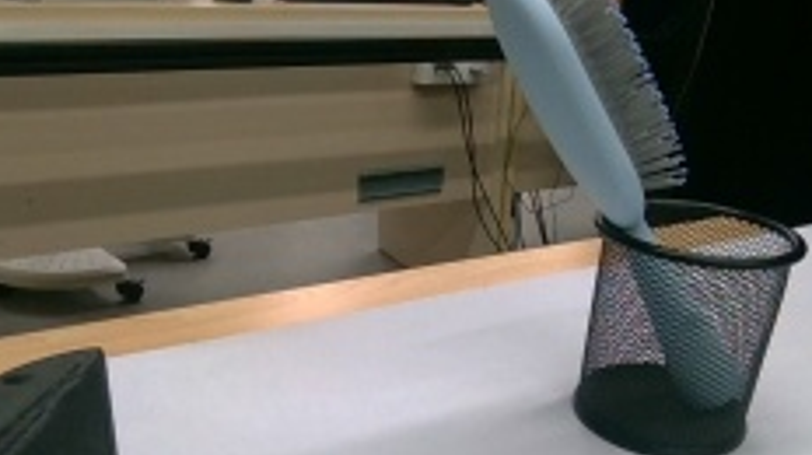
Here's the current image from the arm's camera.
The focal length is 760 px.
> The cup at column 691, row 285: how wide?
0.075 m
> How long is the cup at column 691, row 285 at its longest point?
0.126 m
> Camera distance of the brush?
0.273 m
